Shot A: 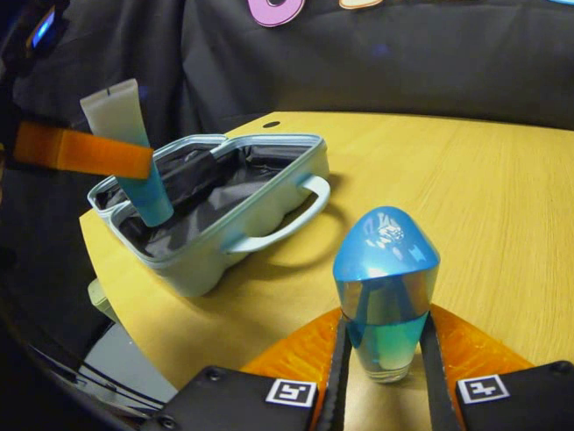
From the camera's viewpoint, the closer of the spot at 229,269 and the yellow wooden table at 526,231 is the yellow wooden table at 526,231.
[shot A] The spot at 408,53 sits 53.3 cm from the camera.
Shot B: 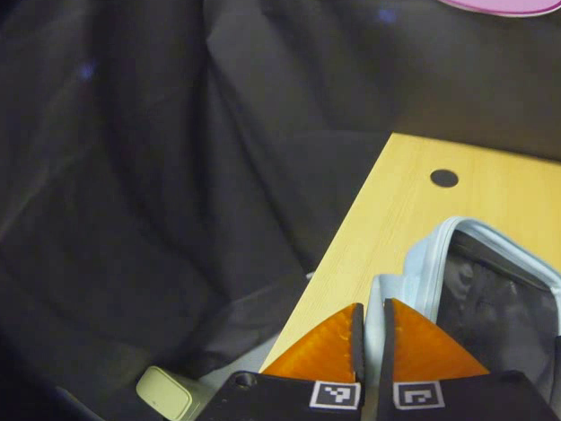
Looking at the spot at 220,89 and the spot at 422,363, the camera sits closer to the spot at 422,363.
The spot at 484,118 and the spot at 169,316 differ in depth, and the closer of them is the spot at 484,118.
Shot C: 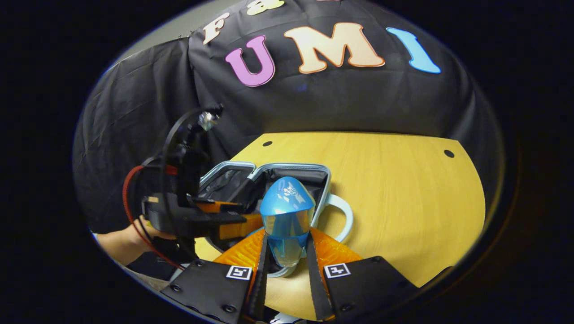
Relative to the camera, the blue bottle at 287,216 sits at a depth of 9.4 cm.
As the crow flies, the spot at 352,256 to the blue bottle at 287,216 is 6.5 cm.
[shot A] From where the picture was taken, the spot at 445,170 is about 40.4 cm away.
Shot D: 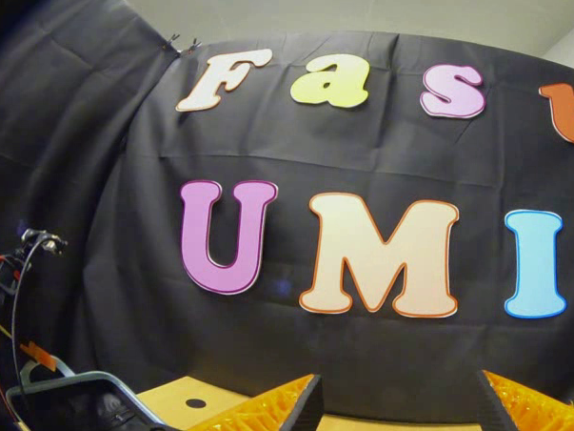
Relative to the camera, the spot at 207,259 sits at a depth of 75.1 cm.
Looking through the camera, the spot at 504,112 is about 68.2 cm away.
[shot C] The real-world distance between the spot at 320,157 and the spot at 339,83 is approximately 37.4 cm.
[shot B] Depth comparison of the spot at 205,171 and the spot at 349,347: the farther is the spot at 205,171.
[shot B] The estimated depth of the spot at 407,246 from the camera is 37.0 cm.
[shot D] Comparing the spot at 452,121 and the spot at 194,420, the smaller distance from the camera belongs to the spot at 194,420.
